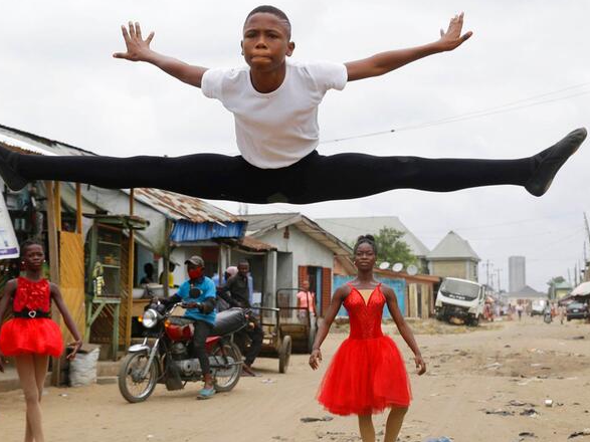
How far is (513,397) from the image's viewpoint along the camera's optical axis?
11914mm

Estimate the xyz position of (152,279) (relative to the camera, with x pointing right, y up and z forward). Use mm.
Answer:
(-3231, -1330, 18781)

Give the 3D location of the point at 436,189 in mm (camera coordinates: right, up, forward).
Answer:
(637, 142, 3774)

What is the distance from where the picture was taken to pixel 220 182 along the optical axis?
12.3 feet

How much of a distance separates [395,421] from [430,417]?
3.14m

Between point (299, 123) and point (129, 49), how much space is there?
0.99 m

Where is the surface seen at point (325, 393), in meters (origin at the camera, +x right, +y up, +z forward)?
(0.24, -1.39, 6.70)

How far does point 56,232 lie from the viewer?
1220 centimetres

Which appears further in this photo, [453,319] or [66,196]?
[453,319]

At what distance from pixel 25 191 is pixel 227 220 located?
24.6 feet

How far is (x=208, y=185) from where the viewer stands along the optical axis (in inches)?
149

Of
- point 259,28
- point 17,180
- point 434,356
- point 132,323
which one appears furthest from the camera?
point 434,356

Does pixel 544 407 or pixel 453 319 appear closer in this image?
pixel 544 407

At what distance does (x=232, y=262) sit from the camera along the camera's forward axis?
2666cm

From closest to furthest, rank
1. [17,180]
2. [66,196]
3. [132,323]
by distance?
[17,180]
[66,196]
[132,323]

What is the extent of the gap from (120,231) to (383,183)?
12.2m

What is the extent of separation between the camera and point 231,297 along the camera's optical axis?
45.0 feet

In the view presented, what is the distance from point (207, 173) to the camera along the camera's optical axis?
3728mm

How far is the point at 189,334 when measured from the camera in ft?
37.3

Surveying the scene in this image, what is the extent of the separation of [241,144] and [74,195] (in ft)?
37.0

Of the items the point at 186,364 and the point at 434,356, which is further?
the point at 434,356

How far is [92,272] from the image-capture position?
14153 millimetres

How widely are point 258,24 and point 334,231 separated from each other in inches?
2887
